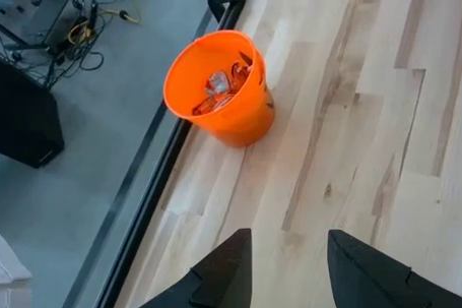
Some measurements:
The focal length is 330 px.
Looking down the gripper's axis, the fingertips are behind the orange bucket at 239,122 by 36.4 centimetres.
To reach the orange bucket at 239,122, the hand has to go left.
